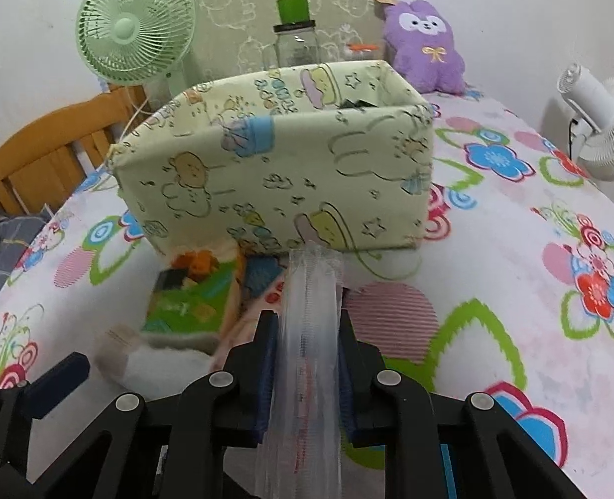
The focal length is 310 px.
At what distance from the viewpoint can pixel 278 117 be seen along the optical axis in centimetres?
14.1

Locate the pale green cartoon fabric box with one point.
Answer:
(276,181)

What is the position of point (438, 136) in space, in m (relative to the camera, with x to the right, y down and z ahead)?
(0.157, -0.133, 0.322)

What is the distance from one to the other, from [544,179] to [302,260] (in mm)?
282

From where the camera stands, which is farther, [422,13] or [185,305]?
[422,13]

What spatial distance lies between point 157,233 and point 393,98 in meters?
0.192

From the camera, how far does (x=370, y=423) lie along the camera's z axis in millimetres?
67

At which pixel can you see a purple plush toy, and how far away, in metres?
(425, 46), 0.417 metres

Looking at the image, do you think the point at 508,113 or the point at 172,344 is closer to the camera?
the point at 172,344

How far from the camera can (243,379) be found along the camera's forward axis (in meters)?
0.080

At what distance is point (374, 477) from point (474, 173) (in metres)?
0.265

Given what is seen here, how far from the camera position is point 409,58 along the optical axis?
0.434 m

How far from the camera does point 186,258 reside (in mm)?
192

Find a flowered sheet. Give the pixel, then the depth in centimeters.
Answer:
(554,300), 14.8 centimeters

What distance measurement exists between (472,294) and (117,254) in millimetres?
290

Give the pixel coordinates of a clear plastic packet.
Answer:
[308,325]

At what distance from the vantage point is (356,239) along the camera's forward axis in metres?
0.193

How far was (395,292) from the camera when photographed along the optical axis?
6.98 inches

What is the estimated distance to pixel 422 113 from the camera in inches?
5.31

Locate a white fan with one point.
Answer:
(604, 126)

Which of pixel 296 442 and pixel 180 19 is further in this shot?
pixel 180 19

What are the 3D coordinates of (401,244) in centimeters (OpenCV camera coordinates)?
(6.2, -0.3, 19.5)
